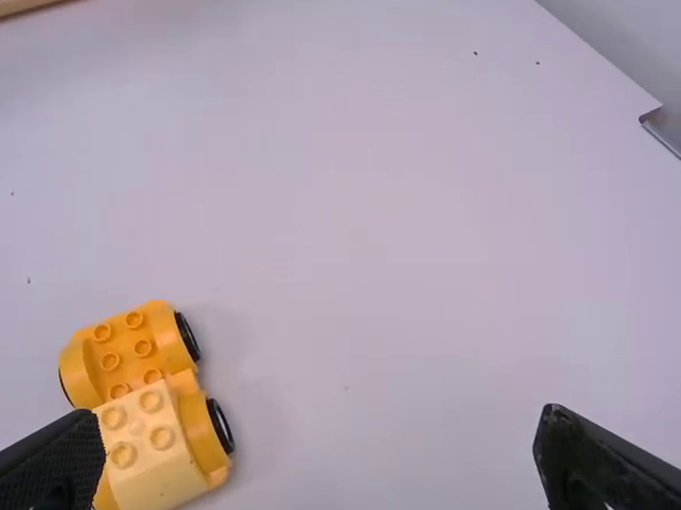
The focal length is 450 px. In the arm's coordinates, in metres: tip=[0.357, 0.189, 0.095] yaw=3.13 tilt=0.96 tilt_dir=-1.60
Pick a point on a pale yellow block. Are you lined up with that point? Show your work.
Pale yellow block: pixel (154, 447)
Where the gripper would land, going straight down: (313, 480)
Offset right in the picture ≈ -0.062 m
Offset up in the picture ≈ 0.008 m
Picture right, in the arm's axes = (cos(yaw), sin(yaw)) = (cos(3.13), sin(3.13)) = (-1.000, 0.012)
Picture up, in the arm's axes = (-sin(yaw), cos(yaw)) = (-0.012, -1.000)
Move = offset right × picture right + offset up × picture up = -0.062 × (-1.000, 0.012) + 0.008 × (-0.012, -1.000) = (0.062, -0.009) m
Goal = tip + move = (0.357, 0.189) + (0.062, -0.009) = (0.419, 0.180) m
Distance to move = √(0.062² + (-0.009)²) = 0.063 m
Lined up (within 0.02 m)? 0.063 ≥ 0.02, so no
